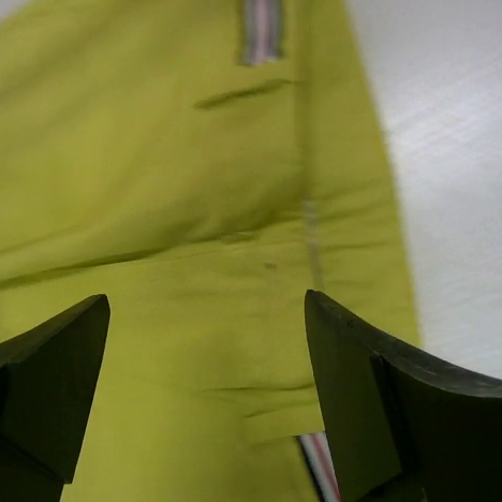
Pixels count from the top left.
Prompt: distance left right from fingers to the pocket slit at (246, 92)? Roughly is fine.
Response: The off-center distance of the pocket slit at (246, 92) from the gripper centerline is 2 centimeters right.

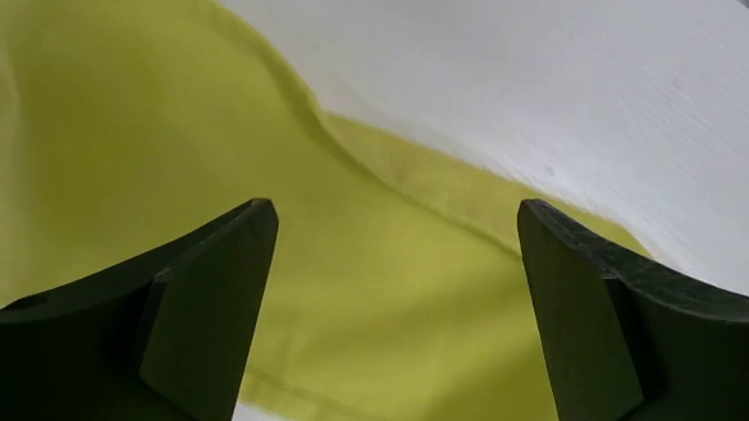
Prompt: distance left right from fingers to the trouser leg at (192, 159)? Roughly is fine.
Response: The off-center distance of the trouser leg at (192, 159) from the gripper centerline is 11 centimeters left.

